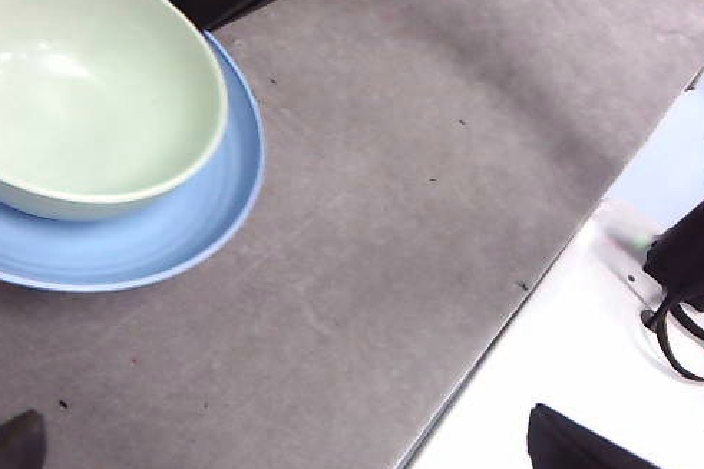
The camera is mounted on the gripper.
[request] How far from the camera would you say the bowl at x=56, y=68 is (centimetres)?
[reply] 38.7 cm
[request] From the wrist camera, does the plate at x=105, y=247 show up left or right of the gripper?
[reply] Left
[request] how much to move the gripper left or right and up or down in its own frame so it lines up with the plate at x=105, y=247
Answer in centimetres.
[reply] 10.4 cm left; 4.6 cm down
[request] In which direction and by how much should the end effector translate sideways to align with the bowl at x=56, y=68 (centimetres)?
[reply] 13.9 cm left
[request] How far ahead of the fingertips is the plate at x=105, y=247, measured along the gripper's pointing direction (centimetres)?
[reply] 24.2 cm
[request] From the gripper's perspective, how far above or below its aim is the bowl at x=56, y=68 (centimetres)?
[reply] 4.7 cm up
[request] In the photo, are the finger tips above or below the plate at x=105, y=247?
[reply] Below
